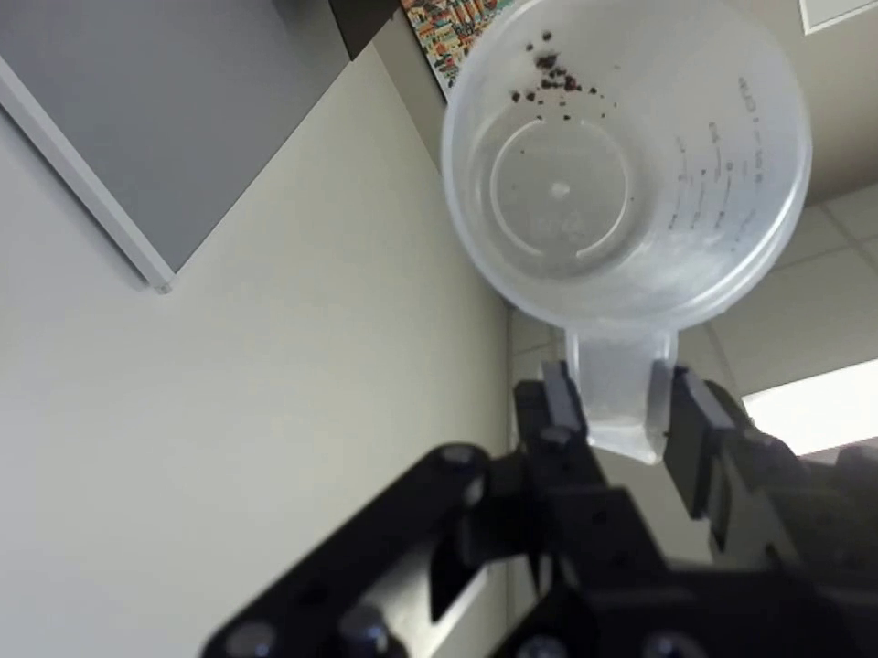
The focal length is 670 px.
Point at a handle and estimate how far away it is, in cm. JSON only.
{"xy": [622, 370], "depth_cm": 16.9}
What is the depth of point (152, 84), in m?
1.019
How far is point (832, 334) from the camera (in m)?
2.973
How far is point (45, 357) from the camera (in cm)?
74.5
